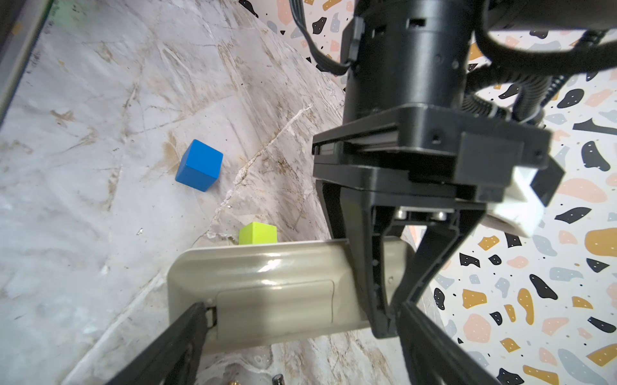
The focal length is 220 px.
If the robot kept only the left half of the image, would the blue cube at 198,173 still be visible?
yes
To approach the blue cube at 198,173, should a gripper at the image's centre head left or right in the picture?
left
